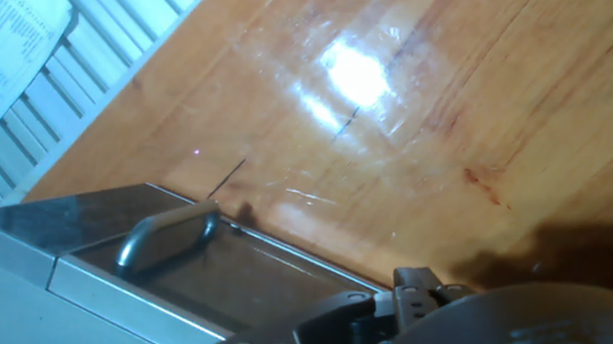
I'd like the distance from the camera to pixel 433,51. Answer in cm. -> Approximately 54.6 cm.
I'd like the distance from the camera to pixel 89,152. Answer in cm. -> Approximately 64.6 cm.
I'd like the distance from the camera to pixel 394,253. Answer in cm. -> Approximately 57.3 cm.
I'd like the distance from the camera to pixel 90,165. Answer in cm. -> Approximately 64.7 cm.
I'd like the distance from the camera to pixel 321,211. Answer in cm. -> Approximately 58.8 cm.
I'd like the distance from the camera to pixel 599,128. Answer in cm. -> Approximately 51.5 cm.
